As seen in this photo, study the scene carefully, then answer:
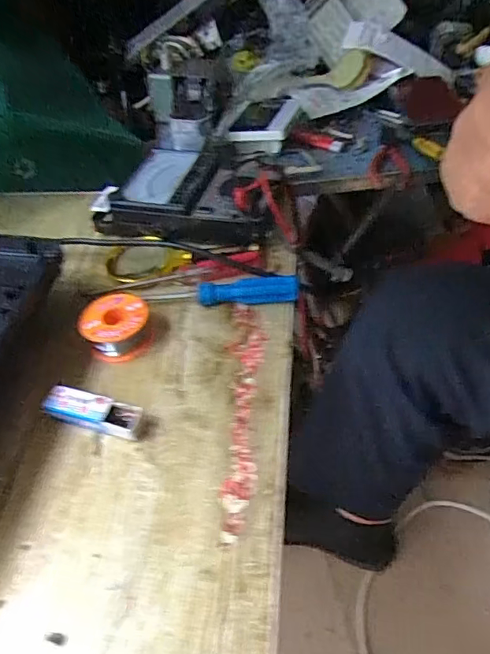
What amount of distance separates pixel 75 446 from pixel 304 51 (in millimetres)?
654

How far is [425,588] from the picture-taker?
27.75 inches

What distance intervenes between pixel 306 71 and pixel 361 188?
0.256m

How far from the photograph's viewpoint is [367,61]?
27.72 inches

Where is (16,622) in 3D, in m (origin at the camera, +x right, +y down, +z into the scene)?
(-0.134, 0.173, 0.282)

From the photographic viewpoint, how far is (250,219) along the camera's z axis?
18.34 inches

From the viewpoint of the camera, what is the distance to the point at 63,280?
1.581ft

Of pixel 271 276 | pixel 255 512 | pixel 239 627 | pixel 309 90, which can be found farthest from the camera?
pixel 309 90

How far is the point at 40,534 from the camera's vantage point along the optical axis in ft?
1.028

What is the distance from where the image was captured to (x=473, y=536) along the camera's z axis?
73.7cm

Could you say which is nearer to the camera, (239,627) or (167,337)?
(239,627)

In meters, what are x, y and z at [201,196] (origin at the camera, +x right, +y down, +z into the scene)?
(-0.045, -0.135, 0.500)

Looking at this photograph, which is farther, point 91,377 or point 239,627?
point 91,377

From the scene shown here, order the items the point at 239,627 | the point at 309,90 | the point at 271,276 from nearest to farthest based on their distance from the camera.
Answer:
1. the point at 239,627
2. the point at 271,276
3. the point at 309,90

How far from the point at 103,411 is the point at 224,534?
0.122 metres

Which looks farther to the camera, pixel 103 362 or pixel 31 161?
pixel 31 161

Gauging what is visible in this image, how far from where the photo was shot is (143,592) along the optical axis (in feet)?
0.935

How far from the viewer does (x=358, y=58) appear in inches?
27.69

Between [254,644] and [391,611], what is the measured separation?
0.524 meters

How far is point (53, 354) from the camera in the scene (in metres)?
0.394

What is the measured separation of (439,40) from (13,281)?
0.764 m

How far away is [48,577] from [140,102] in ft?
2.476

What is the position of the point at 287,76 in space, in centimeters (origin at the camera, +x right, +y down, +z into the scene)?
(6.3, -37.3, 71.7)
